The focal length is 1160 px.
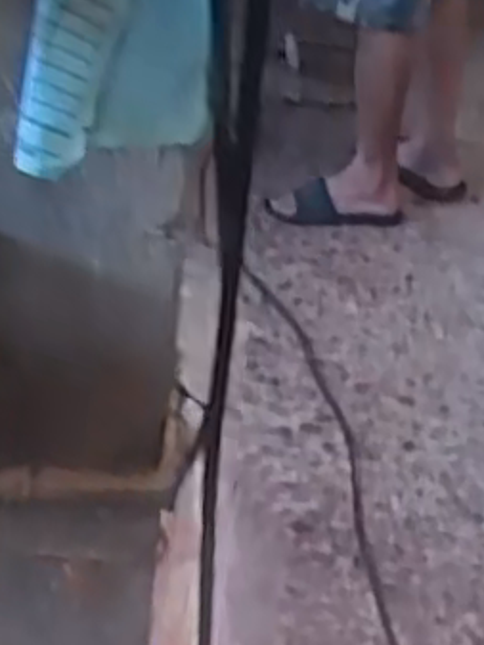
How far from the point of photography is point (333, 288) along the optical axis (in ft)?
6.499

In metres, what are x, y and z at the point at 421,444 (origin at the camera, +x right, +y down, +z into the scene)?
(0.262, 0.178, 1.675)

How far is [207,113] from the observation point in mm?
446

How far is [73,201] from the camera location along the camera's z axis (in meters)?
0.466

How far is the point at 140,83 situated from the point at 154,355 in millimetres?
139

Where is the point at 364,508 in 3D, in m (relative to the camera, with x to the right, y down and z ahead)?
(0.165, 0.251, 1.555)

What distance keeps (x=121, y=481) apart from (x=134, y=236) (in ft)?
0.460

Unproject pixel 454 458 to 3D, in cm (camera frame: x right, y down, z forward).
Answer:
(30.7, 19.7, 166.4)

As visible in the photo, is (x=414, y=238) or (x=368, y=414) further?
(x=414, y=238)

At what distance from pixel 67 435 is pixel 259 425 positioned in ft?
3.756

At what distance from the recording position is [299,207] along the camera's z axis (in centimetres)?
218.4

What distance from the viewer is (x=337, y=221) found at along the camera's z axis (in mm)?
2151

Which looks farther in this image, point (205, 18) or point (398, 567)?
point (398, 567)

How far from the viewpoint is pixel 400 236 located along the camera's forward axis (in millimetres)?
2122

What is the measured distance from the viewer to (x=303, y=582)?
1.429 meters

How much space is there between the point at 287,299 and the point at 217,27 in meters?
1.526

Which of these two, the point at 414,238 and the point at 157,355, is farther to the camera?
the point at 414,238

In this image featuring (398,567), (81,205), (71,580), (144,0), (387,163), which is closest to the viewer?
(144,0)

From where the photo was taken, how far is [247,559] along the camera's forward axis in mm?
1446

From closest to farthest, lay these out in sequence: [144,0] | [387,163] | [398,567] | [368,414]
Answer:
[144,0] → [398,567] → [368,414] → [387,163]

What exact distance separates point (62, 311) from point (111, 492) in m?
0.106

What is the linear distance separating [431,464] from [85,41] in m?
1.326

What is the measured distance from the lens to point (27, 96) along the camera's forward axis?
0.395m
